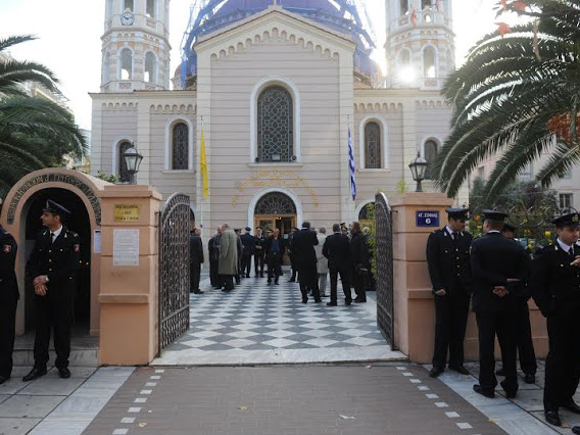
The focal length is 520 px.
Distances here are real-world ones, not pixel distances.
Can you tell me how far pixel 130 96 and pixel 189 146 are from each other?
493 centimetres

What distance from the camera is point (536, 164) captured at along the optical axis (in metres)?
41.3

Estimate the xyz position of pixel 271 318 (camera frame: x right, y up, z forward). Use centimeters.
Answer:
(-36, -189, 973)

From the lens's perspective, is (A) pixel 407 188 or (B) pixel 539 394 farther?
(A) pixel 407 188

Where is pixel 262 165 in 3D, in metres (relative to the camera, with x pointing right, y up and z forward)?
(-1.16, 2.21, 22.25)

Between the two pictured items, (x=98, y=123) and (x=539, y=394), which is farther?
(x=98, y=123)

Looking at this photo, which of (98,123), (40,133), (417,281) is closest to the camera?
(417,281)

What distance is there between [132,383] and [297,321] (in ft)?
13.7

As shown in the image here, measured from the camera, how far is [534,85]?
9473 millimetres

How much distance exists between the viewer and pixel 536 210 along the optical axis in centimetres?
868

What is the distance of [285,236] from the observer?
814 inches

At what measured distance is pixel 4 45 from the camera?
34.7ft

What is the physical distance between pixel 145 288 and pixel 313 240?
587 centimetres

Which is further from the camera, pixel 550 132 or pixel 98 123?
pixel 98 123

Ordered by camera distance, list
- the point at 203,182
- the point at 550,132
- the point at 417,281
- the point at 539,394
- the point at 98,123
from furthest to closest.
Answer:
1. the point at 98,123
2. the point at 203,182
3. the point at 550,132
4. the point at 417,281
5. the point at 539,394

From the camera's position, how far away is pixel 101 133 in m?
26.3

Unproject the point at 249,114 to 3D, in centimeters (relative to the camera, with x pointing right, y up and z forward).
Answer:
(-174, 442, 2234)

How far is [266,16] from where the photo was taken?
22686 millimetres

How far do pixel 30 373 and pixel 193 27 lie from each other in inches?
1241

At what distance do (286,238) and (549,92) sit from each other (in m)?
11.5

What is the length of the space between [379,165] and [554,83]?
15.1 m

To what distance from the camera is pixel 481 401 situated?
5096 mm

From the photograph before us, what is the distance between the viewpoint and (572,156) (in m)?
10.9
